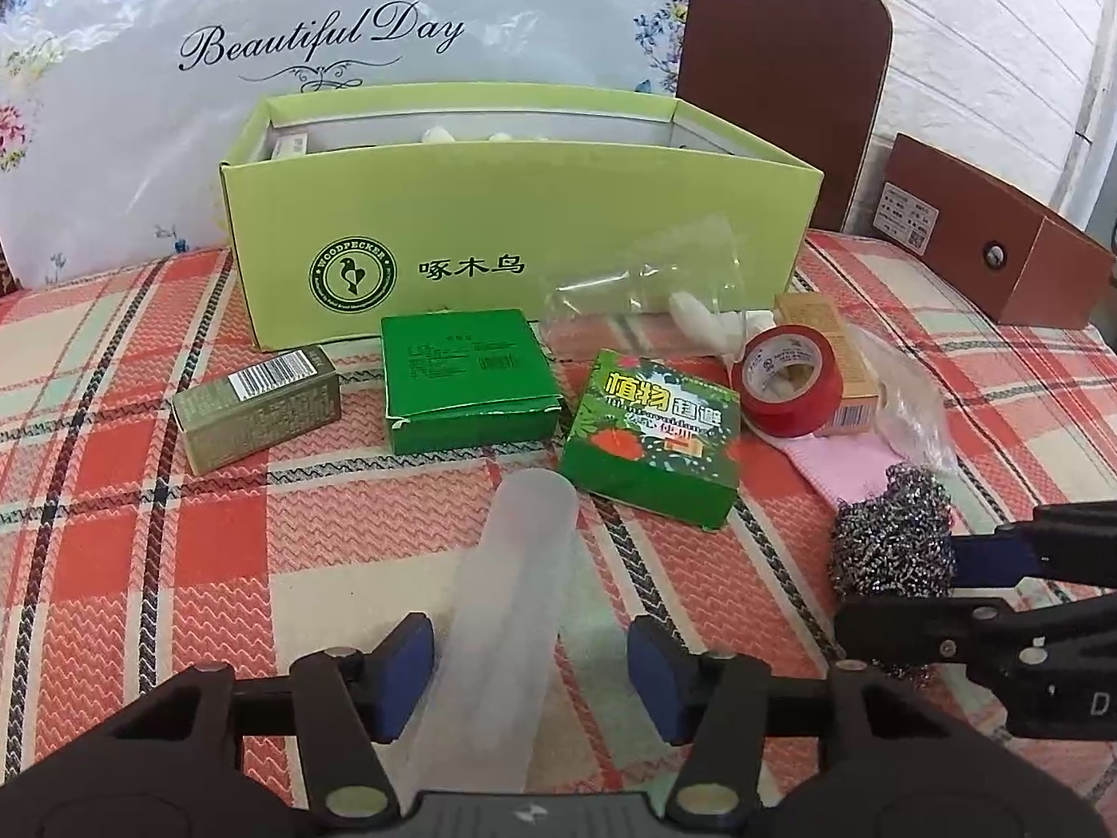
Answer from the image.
What sign is the brown box at (1002, 248)'s horizontal offset from centre if rightward counts as positive, positive or negative?
positive
Pulling the brown box at (1002, 248) to centre it in the picture: is the trailing edge its right or left side?
right
